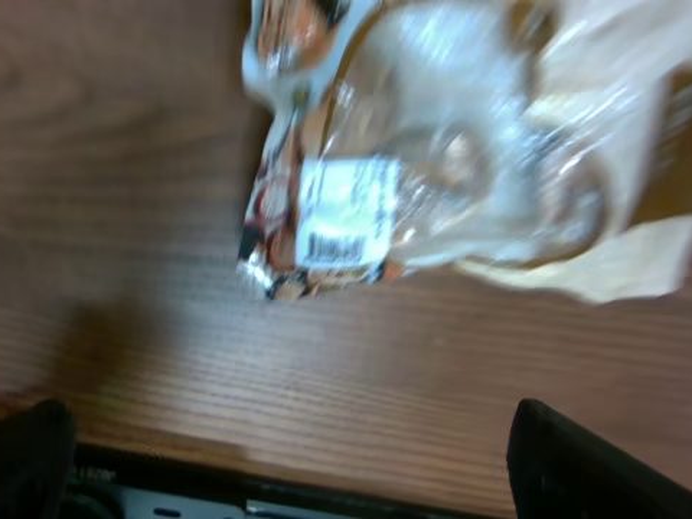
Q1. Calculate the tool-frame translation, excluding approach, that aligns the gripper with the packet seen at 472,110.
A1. Move the gripper 7.5 centimeters to the right and 4.5 centimeters up.

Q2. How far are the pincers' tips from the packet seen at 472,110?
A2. About 14.8 centimeters straight-line.

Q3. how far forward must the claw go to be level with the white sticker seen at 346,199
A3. 11.0 centimeters more.

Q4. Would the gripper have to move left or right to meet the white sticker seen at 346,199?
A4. Hmm, right.

